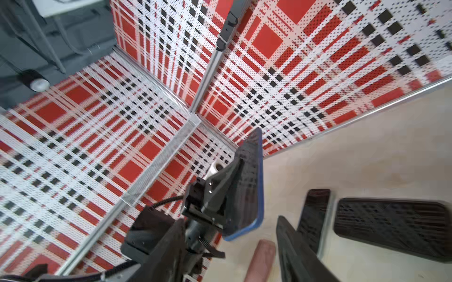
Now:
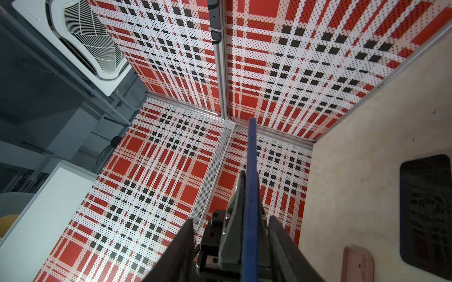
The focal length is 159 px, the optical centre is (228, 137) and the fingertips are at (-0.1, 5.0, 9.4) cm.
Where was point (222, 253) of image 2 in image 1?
[209, 203]
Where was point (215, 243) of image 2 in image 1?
[198, 197]
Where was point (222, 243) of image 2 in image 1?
[208, 198]
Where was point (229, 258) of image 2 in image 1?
[213, 207]
